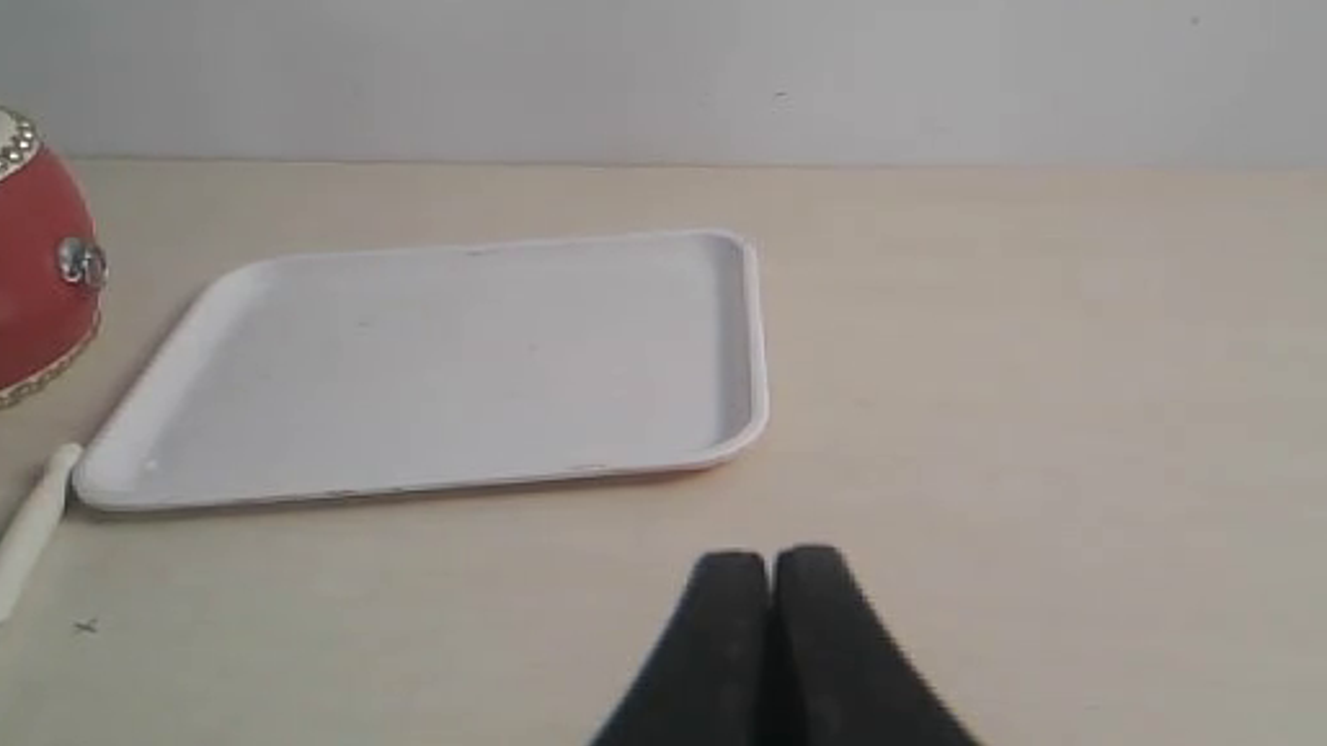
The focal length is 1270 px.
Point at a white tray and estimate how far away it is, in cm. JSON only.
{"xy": [365, 373], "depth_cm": 54.8}
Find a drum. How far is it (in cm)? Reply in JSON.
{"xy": [14, 262], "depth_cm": 52.5}
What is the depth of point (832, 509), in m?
0.452
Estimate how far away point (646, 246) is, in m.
0.641
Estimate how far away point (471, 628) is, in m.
0.412
